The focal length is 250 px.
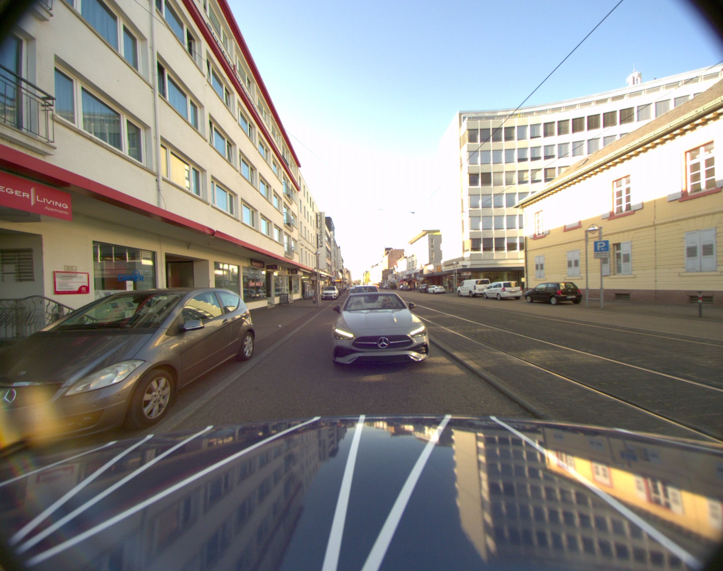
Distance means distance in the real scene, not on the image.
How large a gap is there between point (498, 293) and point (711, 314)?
39.8ft

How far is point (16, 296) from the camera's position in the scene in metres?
5.17

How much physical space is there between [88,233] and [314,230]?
35104 mm

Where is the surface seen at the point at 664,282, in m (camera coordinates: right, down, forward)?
(16.23, -0.33, 13.67)

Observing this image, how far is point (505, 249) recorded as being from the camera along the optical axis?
37.4m

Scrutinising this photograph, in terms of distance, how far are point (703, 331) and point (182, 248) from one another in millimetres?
17473

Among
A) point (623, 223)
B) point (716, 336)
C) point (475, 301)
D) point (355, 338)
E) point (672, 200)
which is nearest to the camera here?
point (355, 338)

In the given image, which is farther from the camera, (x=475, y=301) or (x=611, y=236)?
(x=475, y=301)

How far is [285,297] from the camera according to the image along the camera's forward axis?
21.6 m

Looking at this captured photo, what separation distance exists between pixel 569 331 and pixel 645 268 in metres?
12.2

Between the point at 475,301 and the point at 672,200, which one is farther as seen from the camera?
the point at 475,301

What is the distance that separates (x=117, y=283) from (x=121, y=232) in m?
1.41

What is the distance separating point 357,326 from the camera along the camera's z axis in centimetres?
485

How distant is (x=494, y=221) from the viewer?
122 feet

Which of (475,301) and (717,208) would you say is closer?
(717,208)

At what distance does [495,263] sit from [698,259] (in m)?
25.4

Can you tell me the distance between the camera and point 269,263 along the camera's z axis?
17962 millimetres

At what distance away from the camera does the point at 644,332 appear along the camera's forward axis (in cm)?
787

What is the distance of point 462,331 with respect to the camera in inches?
326

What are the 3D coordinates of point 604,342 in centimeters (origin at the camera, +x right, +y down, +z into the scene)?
(607, 137, 638)

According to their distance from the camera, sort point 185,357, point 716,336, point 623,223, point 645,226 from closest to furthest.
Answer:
point 185,357 → point 716,336 → point 645,226 → point 623,223

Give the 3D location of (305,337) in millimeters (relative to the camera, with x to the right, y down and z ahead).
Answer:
(-1960, 1678, 8733)

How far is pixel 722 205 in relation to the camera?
37.5 feet
